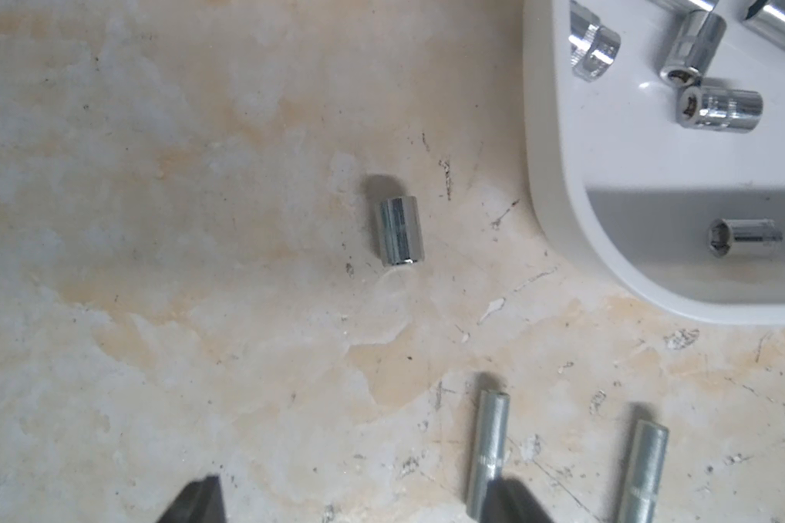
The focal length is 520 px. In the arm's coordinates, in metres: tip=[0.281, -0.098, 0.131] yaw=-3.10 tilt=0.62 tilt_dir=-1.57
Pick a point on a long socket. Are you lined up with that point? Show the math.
Long socket: pixel (491, 420)
Where the gripper would land, going straight down: (357, 388)
Gap right in the image ≈ 0.053 m
Gap up in the image ≈ -0.010 m
Image right, in the arm's axes = (cos(yaw), sin(yaw)) = (cos(-3.10), sin(-3.10)) = (-0.999, -0.042)
Image up, in the arm's axes = (-sin(yaw), cos(yaw)) = (0.042, -0.999)
Move = gap right × image right + gap up × image up = 0.053 × (-0.999, -0.042) + (-0.010) × (0.042, -0.999) = (-0.053, 0.008) m
Goal = tip + move = (0.281, -0.098) + (-0.053, 0.008) = (0.228, -0.090) m
Distance to move = √((-0.053)² + 0.008²) = 0.054 m
Lined up (within 0.02 m)? 0.054 ≥ 0.02, so no
